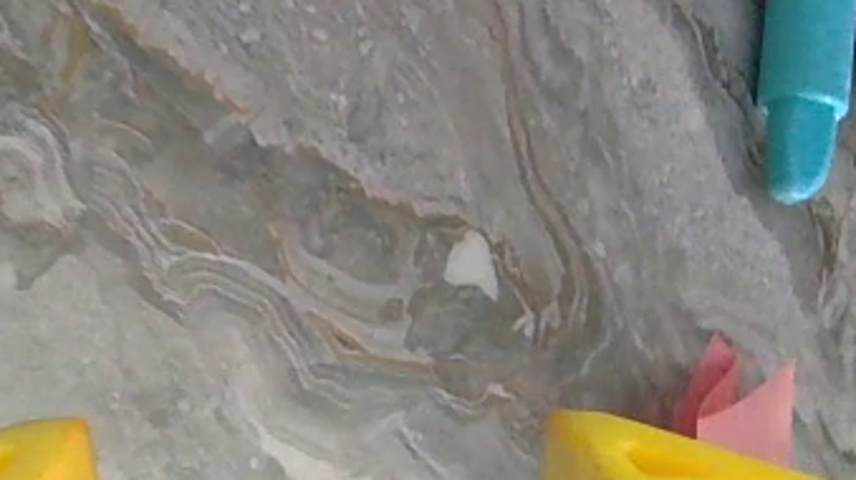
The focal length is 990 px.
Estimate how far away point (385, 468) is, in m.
0.264
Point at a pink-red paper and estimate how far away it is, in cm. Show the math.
Location: (751, 425)
Edges: (690, 382), (791, 414)
Size in the image = sqrt((791 - 690)^2 + (414 - 382)^2) = 106 px
True size: about 3.5 cm
Distance from the camera = focal length * true size / size in the image = 990 * 3.5 / 106 = 32.7 cm
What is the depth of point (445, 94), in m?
0.298
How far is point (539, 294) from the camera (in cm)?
30.6
